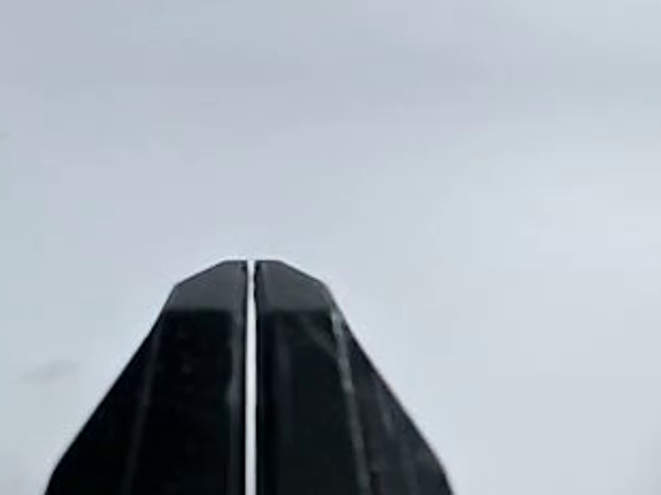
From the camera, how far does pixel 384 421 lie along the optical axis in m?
0.068

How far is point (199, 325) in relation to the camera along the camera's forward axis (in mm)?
74

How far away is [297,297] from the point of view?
0.080m

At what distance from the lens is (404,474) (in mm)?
65

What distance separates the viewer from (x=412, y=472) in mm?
65

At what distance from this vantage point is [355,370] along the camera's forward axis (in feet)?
0.235
